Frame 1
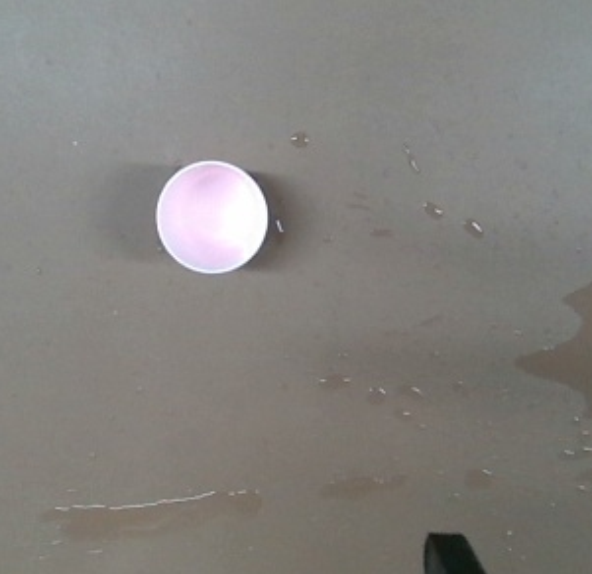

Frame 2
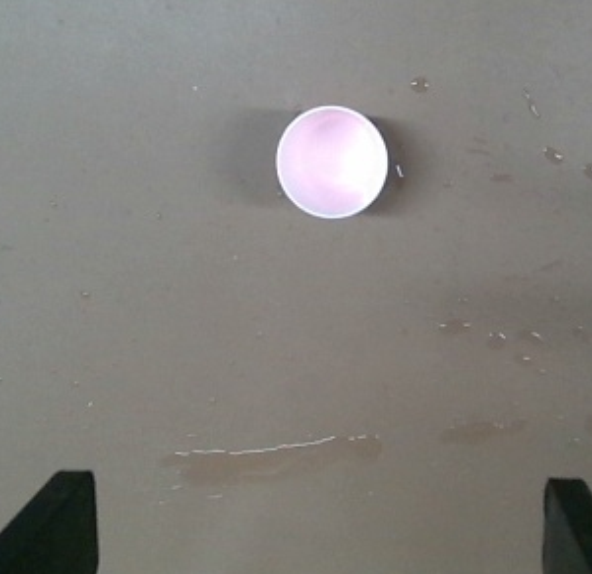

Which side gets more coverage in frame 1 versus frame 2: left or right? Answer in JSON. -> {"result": "right"}
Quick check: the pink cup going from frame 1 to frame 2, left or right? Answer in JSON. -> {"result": "right"}
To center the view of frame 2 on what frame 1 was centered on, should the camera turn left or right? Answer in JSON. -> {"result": "right"}
